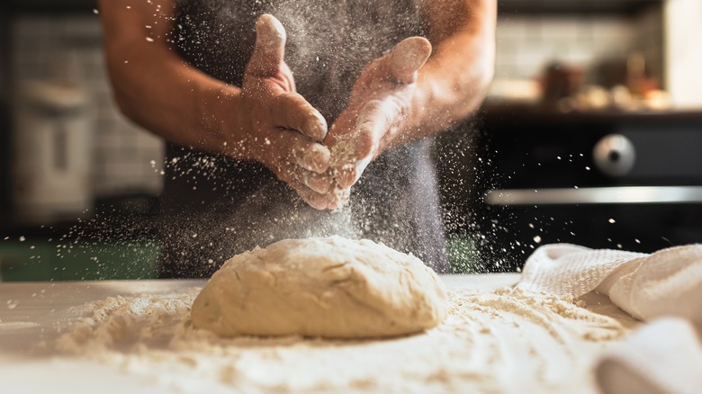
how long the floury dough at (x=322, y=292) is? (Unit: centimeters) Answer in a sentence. The longest measurement of the floury dough at (x=322, y=292) is around 24.0 centimeters.
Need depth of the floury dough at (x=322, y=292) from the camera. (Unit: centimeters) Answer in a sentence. The camera's distance to the floury dough at (x=322, y=292) comes out to 83.3 centimeters.
